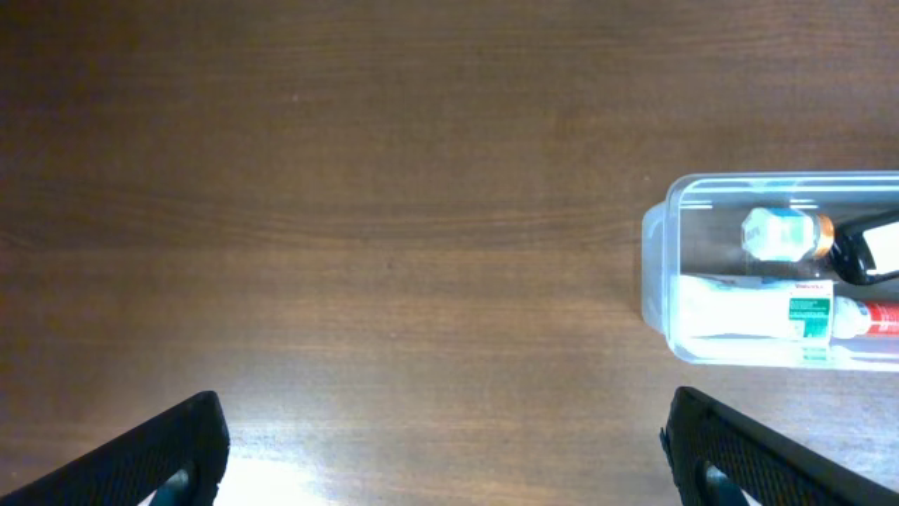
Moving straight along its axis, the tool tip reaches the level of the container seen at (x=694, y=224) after thirty-one centimetres.
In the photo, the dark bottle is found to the right of the gripper.
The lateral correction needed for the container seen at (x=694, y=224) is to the right.
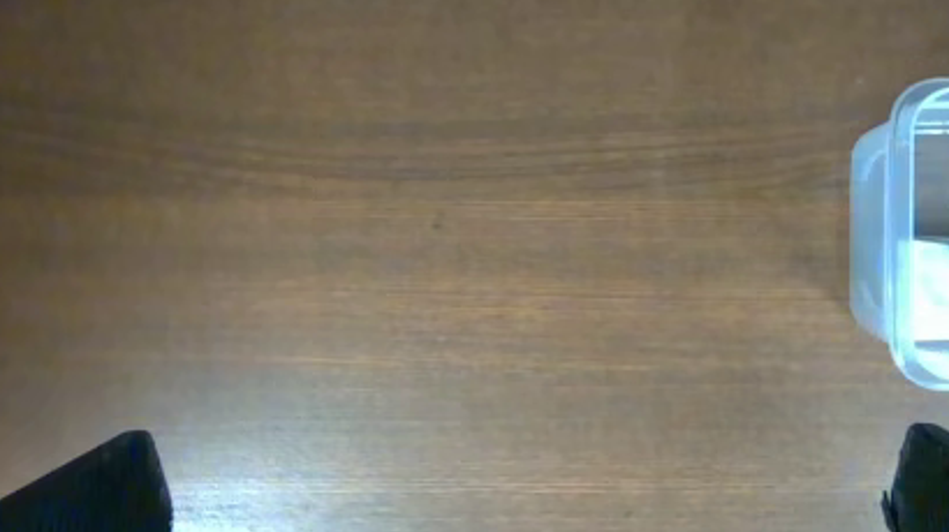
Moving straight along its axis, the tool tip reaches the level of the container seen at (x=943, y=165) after thirty-one centimetres.
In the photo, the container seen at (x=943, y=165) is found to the right of the gripper.
